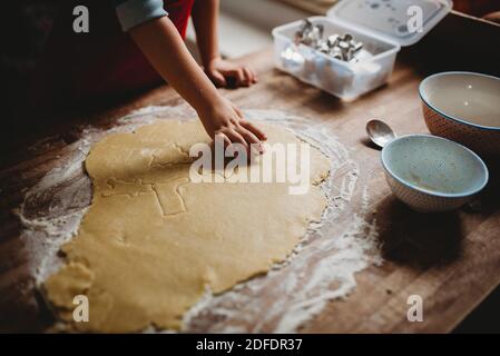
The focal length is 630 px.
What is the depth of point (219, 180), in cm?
79.5
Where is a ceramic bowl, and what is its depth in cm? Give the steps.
Location: (432, 172)
Endpoints: (382, 160), (484, 185)
Size in pixels = sqrt((484 - 382)^2 + (185 - 160)^2) = 105 px
True size: about 13.1 cm
Distance = focal length * true size / size in pixels = 630 * 13.1 / 105 = 78.6 cm
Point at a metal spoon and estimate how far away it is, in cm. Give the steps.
Location: (380, 132)
Endpoints: (368, 122), (391, 140)
Size in pixels = sqrt((391 - 368)^2 + (140 - 122)^2) = 29 px
True size: about 4.1 cm
Distance = focal length * true size / size in pixels = 630 * 4.1 / 29 = 89.1 cm
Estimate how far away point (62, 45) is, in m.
0.892
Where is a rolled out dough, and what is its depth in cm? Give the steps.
Location: (173, 229)
Endpoints: (43, 285), (329, 165)
Size in pixels = sqrt((329 - 43)^2 + (285 - 165)^2) = 310 px
True size: about 35.8 cm
Distance = focal length * true size / size in pixels = 630 * 35.8 / 310 = 72.8 cm
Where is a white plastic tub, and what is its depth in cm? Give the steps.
Location: (331, 66)
Endpoints: (274, 49), (391, 71)
Size in pixels = sqrt((391 - 274)^2 + (71 - 49)^2) = 119 px
True size: about 18.7 cm
Distance = focal length * true size / size in pixels = 630 * 18.7 / 119 = 99.0 cm
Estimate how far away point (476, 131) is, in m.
0.798
